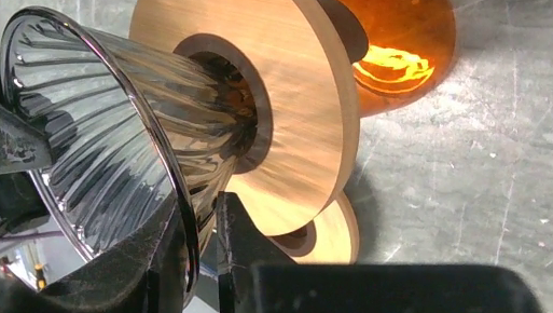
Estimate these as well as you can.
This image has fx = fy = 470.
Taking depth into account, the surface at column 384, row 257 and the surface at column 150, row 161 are 22.6 centimeters apart.
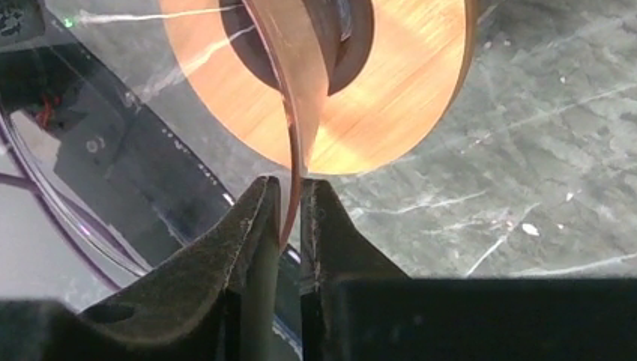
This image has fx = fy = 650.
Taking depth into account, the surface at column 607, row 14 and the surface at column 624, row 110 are 4.3 centimeters apart.
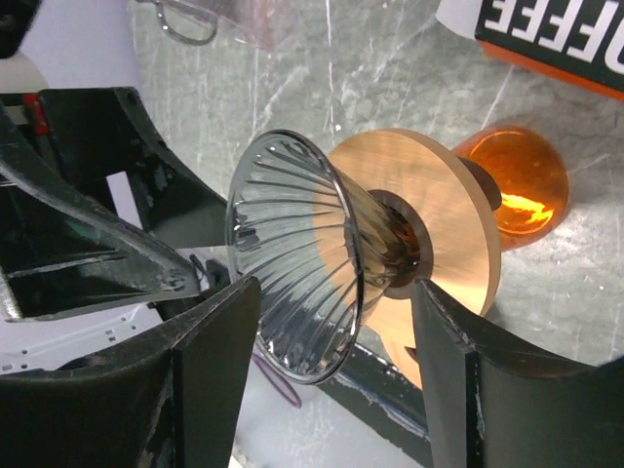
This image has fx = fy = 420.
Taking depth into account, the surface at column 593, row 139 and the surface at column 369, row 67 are 19.9 centimeters apart.
